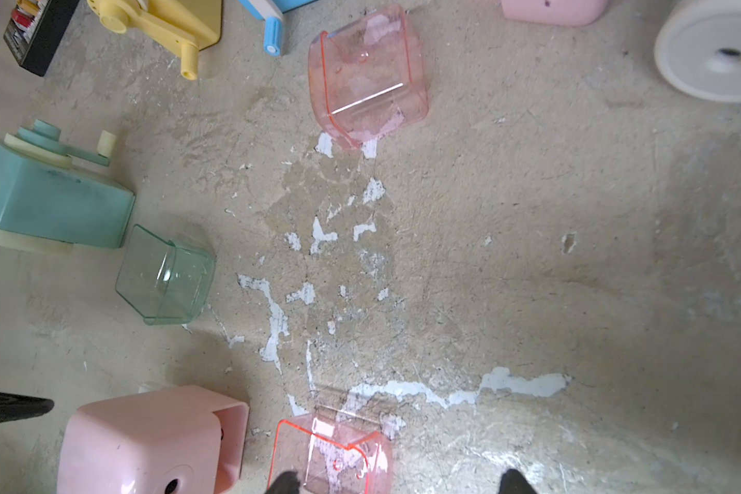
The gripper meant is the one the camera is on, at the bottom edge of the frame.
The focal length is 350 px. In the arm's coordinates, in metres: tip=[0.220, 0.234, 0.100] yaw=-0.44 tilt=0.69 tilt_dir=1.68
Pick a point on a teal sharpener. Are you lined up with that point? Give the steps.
Teal sharpener: at (46, 203)
Going straight down, the gripper lands at: (469, 418)
Offset right in the picture ≈ -0.291 m
Offset up in the picture ≈ 0.124 m
Picture right, in the arm's axes = (cos(yaw), sin(yaw)) = (cos(-0.44), sin(-0.44)) = (0.905, -0.426)
Picture up, in the arm's axes = (-sin(yaw), cos(yaw)) = (0.426, 0.905)
Move = offset right × picture right + offset up × picture up = -0.291 × (0.905, -0.426) + 0.124 × (0.426, 0.905) = (-0.211, 0.236) m
New position = tip + move = (0.220, 0.234) + (-0.211, 0.236) = (0.009, 0.470) m
Length of the move = √((-0.211)² + 0.236²) = 0.317 m
Lined up (within 0.02 m)? 0.317 ≥ 0.02, so no
